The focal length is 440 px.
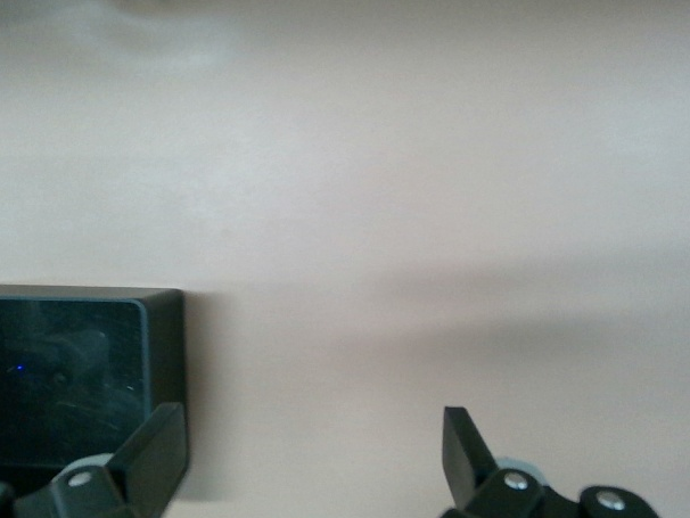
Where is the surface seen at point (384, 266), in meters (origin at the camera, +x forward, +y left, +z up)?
(0.479, -0.043, -0.009)

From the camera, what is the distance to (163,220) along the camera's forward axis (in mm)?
495

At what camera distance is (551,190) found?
458 mm

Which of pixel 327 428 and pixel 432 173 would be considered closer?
pixel 432 173

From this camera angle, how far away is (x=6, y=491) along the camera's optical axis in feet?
0.356

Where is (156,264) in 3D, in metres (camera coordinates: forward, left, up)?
(0.500, 0.214, -0.006)

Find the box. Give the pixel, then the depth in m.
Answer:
(72, 369), 0.515 m

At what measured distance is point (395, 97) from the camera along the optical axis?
0.462 meters

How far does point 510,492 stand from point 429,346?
389 mm

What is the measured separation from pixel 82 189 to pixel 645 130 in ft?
2.006

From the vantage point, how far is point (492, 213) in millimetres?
465

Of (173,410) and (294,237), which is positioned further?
(294,237)

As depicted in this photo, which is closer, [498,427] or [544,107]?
[544,107]

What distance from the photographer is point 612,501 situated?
94 millimetres

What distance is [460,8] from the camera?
449mm

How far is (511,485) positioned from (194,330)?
1.492 feet

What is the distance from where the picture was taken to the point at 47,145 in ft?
1.637

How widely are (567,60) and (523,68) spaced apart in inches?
1.77
